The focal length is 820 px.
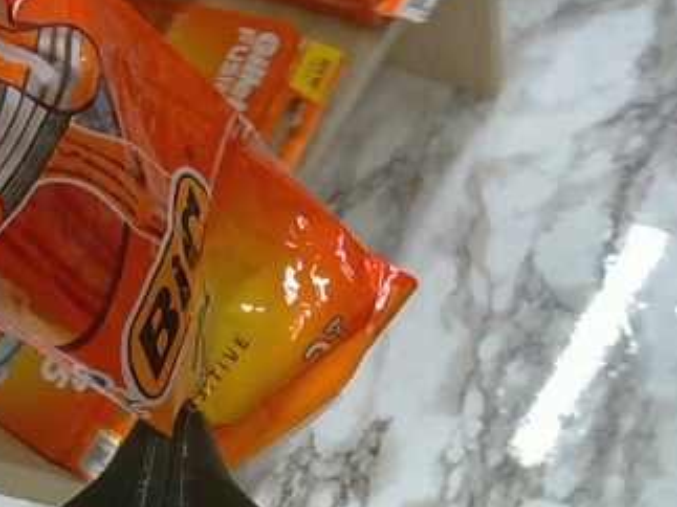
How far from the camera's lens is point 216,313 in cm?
13.4

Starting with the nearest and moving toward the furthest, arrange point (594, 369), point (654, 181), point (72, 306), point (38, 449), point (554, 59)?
point (72, 306) < point (38, 449) < point (594, 369) < point (654, 181) < point (554, 59)

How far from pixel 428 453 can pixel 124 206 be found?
490 millimetres

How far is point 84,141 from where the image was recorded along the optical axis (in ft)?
0.316

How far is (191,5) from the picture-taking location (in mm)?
445

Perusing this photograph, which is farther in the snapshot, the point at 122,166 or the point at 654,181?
the point at 654,181

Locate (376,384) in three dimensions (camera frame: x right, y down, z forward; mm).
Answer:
(26, 93, 588)

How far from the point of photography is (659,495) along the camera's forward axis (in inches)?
20.77

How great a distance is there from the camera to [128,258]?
104mm

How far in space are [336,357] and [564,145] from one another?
1.719 ft

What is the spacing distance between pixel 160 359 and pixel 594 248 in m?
0.524

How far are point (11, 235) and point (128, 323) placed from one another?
2.1 cm

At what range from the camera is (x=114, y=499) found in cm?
9.3

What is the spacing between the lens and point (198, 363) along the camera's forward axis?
0.128 m

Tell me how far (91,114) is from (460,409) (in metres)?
0.502

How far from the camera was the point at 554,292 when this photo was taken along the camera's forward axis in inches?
23.25

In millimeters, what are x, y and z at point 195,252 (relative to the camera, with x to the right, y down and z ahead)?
(-21, 0, 120)

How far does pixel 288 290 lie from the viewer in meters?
0.138

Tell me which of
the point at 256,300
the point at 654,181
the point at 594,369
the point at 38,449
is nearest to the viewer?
the point at 256,300

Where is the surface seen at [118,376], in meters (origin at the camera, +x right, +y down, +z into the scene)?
(-0.030, 0.017, 0.107)

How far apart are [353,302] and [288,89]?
293mm

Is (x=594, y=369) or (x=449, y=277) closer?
(x=594, y=369)

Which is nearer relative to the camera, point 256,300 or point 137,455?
point 137,455
